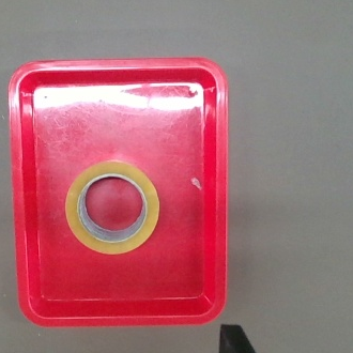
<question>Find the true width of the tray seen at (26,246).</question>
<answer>Looks like 26.4 centimetres.</answer>
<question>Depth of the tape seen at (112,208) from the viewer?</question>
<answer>It's 54.3 centimetres away.</answer>
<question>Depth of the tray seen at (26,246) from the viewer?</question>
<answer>52.1 centimetres or so.</answer>
